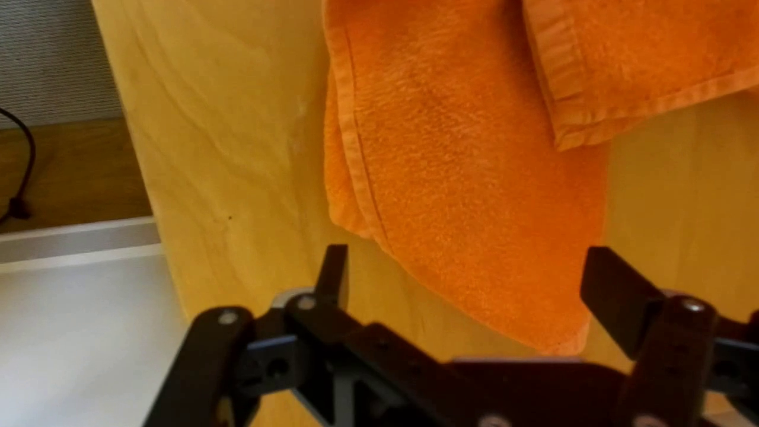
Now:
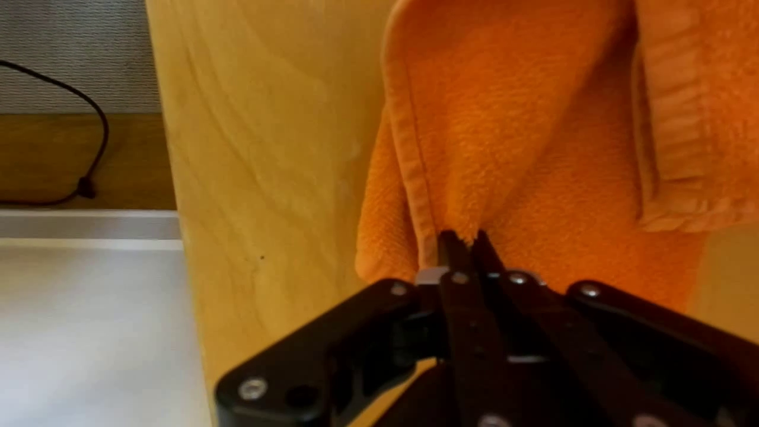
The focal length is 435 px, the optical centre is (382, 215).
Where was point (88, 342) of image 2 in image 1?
[52, 357]
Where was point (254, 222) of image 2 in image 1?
[218, 185]
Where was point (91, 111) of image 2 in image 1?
[11, 127]
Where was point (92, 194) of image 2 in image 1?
[27, 215]
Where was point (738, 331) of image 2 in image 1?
[634, 225]
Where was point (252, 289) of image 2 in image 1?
[224, 248]
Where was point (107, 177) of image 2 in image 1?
[40, 194]
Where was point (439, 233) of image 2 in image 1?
moved
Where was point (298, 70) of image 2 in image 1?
[240, 41]
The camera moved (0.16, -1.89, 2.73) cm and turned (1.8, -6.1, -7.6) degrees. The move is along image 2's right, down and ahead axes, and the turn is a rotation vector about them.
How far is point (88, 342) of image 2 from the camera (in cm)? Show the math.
Match in image 1: (52, 357)
Lens distortion: small
Without the rotation = (52, 357) rotated by (-1.8, 6.1, 7.6) degrees = (102, 322)
Parallax in y = 322 - 342 = -20 px
Pixels from centre = 322 - 215 = 107 px
Depth = (focal length · move down - pixels from centre · move ahead) / parallax = (435 · (-1.89) - 107 · 2.73) / (-20) = (-822.15 - 292.11) / (-20) = -1114.26 / (-20) = 55.7 cm
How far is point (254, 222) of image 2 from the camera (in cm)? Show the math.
Match in image 1: (218, 185)
Lens distortion: small
Without the rotation = (218, 185) rotated by (-1.8, 6.1, 7.6) degrees = (273, 182)
Parallax in y = 182 - 222 = -40 px
Pixels from centre = 182 - 215 = -33 px
Depth = (focal length · move down - pixels from centre · move ahead) / parallax = (435 · (-1.89) - (-33) · 2.73) / (-40) = (-822.15 - (-90.09)) / (-40) = -732.06 / (-40) = 18.3 cm
